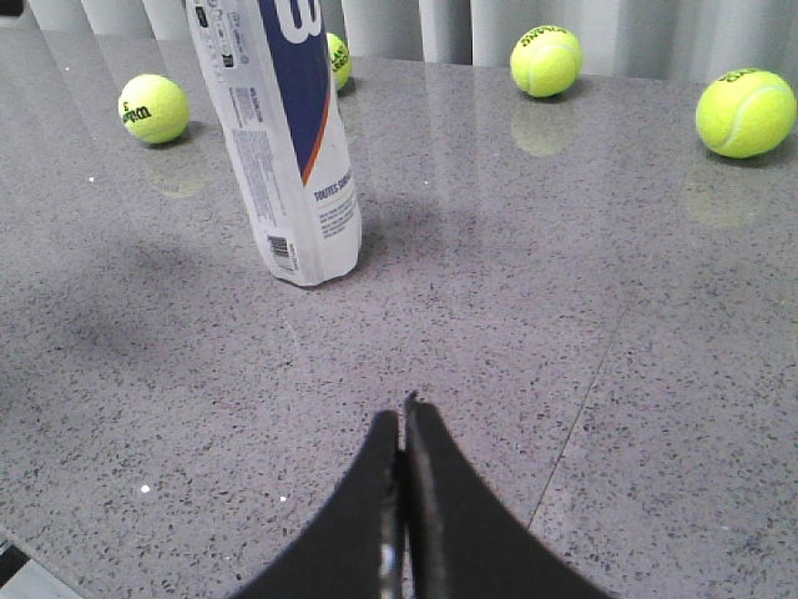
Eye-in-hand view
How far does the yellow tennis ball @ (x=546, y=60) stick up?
Its top is 0.062 m up.

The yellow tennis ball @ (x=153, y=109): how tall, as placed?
It stands 0.062 m high.

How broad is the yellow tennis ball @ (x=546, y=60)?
Around 0.066 m, I'd say.

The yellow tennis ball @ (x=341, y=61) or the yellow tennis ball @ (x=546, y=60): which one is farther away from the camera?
The yellow tennis ball @ (x=341, y=61), by depth.

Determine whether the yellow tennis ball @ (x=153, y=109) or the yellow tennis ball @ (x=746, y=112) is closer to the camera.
The yellow tennis ball @ (x=746, y=112) is nearer the lens.

